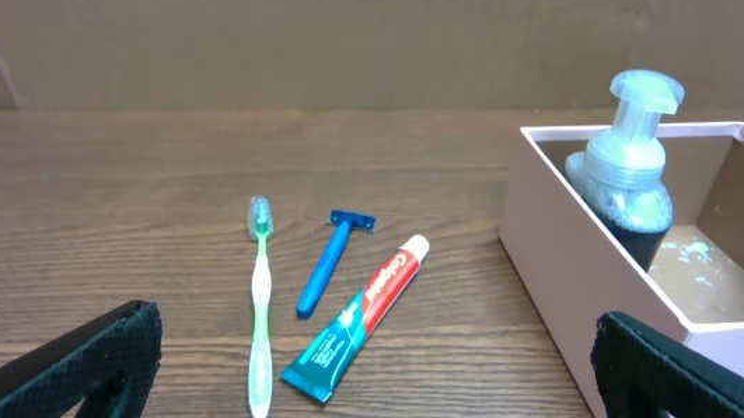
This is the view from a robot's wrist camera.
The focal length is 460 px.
[request] How far away along the pointing direction is the toothbrush at (259, 310) from the gripper fingertips? Tell me briefly.
[reply] About 160 millimetres, forward only.
[request] Need the left-right offset of the toothbrush at (259, 310) wrt the fingertips. Tell me briefly.
[reply] 77 millimetres left, approximately.
